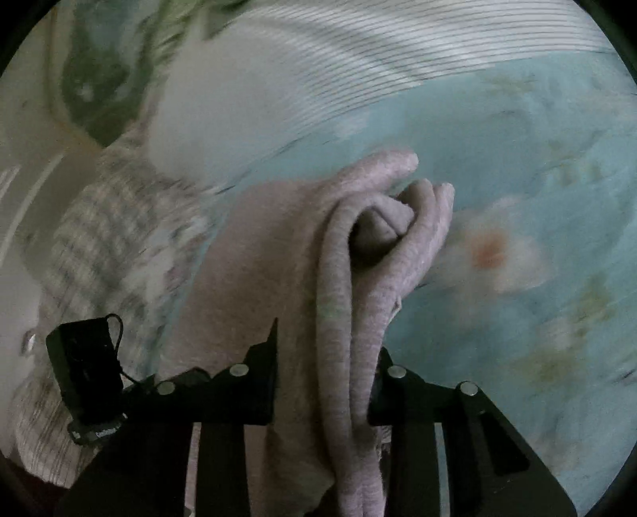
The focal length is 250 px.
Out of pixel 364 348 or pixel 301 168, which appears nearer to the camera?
pixel 364 348

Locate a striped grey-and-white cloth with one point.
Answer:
(100, 239)

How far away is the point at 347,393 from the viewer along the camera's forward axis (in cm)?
7.6

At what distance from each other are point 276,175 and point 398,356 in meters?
0.41

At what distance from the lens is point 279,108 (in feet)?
1.26

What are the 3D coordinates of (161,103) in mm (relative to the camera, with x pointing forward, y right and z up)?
(412, -377, 390)

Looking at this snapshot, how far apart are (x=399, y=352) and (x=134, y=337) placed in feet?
2.29

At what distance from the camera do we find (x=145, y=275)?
595mm

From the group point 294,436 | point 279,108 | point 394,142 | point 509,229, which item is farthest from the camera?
point 279,108

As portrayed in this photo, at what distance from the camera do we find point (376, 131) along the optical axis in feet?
1.02

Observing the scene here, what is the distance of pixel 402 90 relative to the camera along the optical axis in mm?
315

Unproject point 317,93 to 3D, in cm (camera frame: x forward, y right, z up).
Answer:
(35.0, 0.3, 29.3)

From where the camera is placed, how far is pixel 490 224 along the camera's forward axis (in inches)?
7.35

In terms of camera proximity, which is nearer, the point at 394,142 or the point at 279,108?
the point at 394,142

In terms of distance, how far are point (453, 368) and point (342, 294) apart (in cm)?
13.6

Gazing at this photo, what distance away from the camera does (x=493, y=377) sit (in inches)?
5.16

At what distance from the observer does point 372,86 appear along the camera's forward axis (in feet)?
1.06

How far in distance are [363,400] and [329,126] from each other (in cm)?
44.3
